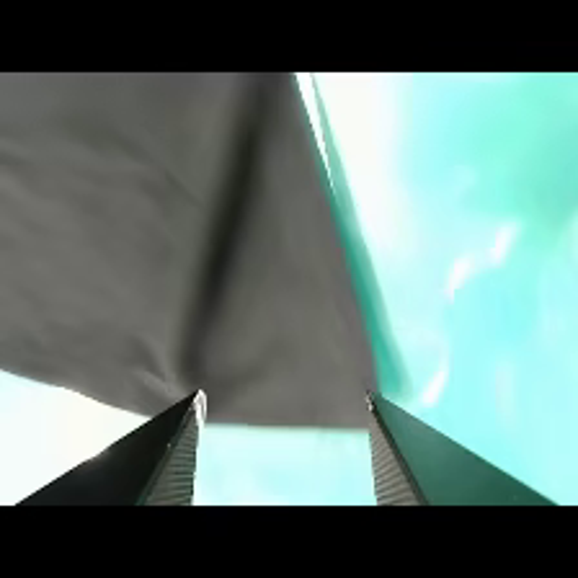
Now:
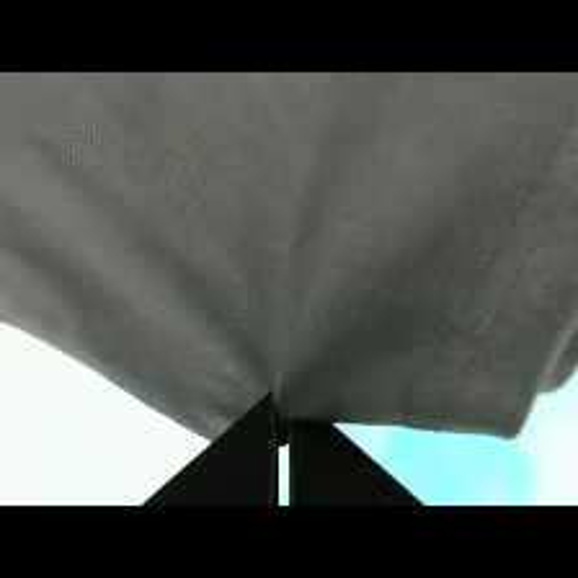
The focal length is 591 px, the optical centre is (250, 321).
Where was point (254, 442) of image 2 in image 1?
on the gripper
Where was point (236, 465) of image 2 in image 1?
on the gripper
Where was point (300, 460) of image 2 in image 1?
on the gripper
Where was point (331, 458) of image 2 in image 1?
on the gripper
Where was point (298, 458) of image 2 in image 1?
on the gripper
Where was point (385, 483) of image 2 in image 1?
on the gripper
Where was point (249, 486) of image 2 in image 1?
on the gripper
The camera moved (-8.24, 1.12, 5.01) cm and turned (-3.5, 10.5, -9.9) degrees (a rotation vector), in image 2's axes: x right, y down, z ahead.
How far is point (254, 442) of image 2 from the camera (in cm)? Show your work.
Match in image 1: it moves with the camera, so can't triangulate
Estimated depth ≈ 13.0 cm
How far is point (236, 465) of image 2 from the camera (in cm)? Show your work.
Match in image 1: it moves with the camera, so can't triangulate
Estimated depth ≈ 11.8 cm
